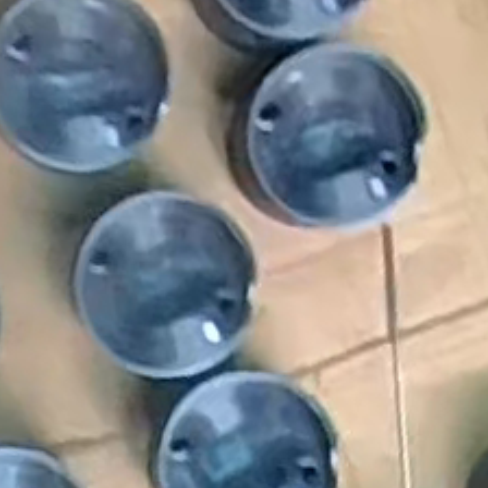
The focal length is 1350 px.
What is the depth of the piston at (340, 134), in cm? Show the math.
Opposite edges: (230, 132), (426, 132)
Real size: about 10.0 cm
Apparent size = 426 - 230 = 196 px
Distance = focal length * real size / apparent size = 1350 * 10.0 / 196 = 68.9 cm
